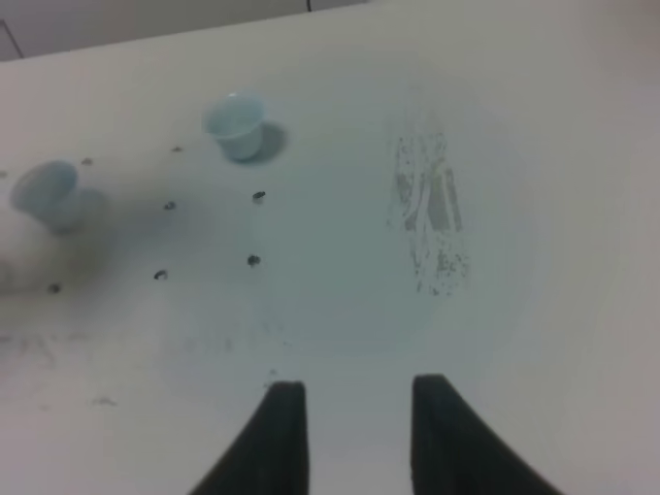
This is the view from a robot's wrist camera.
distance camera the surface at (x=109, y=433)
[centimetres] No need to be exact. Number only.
40

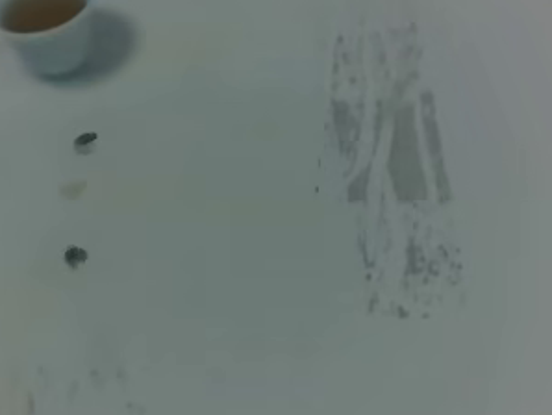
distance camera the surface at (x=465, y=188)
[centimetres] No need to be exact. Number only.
47

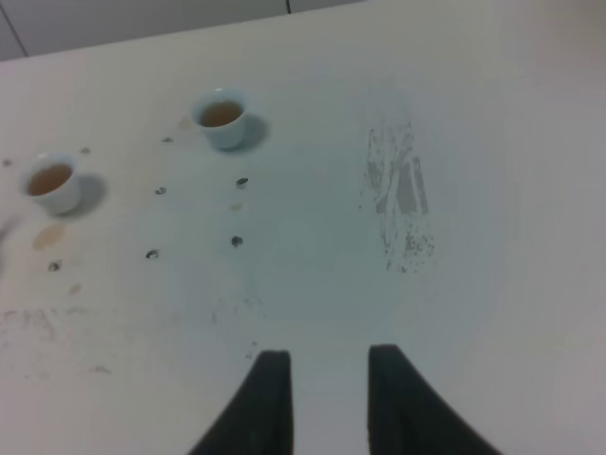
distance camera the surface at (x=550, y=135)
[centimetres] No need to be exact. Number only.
49

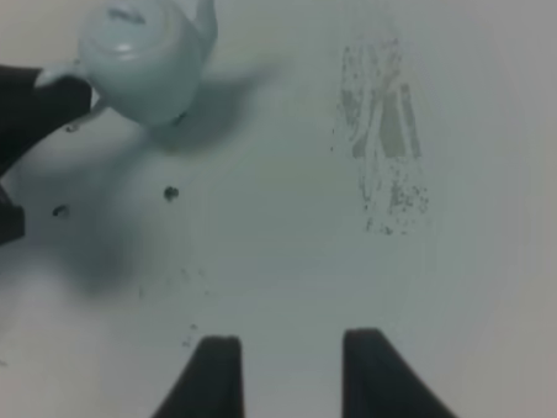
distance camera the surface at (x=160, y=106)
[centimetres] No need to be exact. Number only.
43

